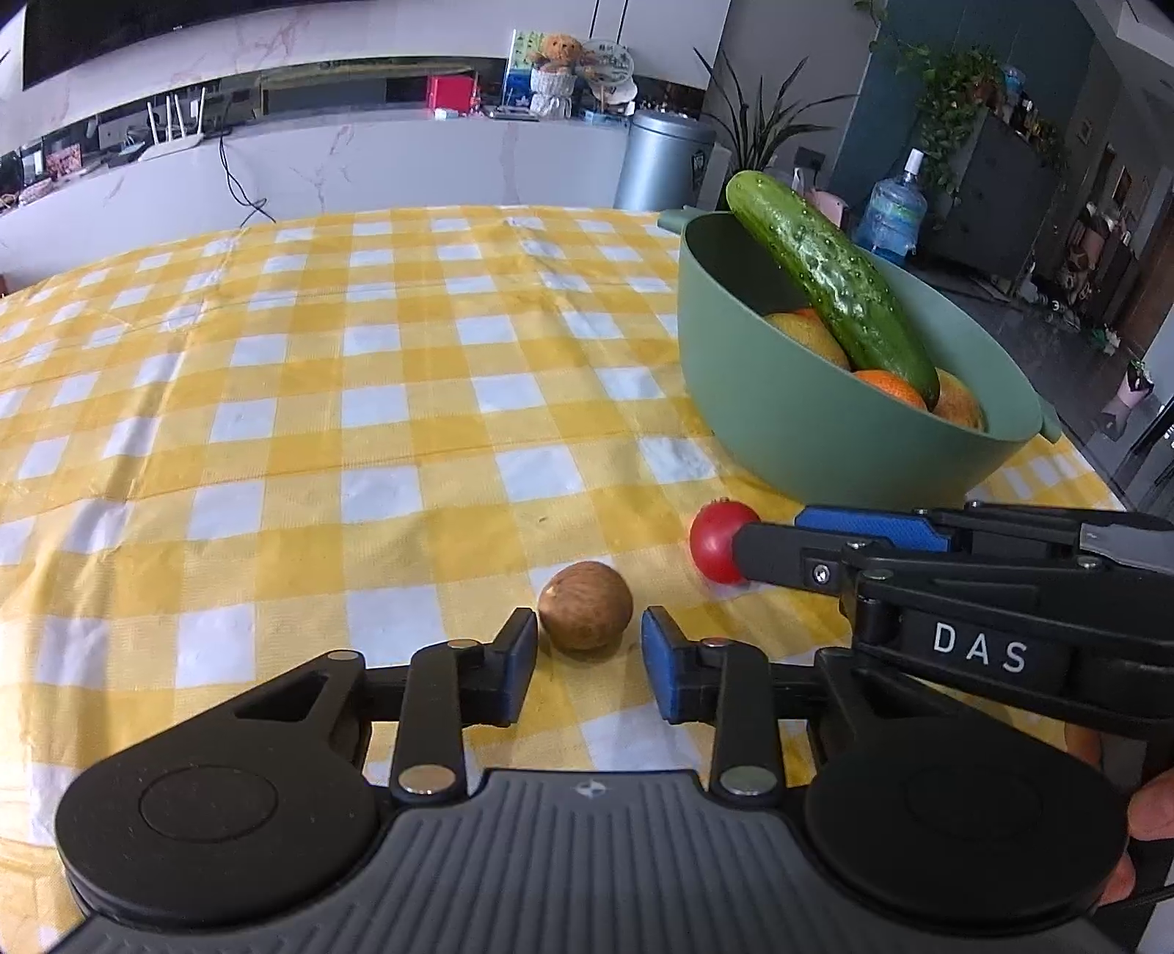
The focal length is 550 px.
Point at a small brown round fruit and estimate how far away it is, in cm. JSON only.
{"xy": [585, 607], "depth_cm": 15.0}
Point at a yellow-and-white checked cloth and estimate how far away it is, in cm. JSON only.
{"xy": [275, 445], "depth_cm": 20.0}
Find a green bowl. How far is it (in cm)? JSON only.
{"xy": [821, 435], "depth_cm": 18.2}
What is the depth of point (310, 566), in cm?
16.7
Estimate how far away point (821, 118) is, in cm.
179.2
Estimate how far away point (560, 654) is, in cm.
16.4
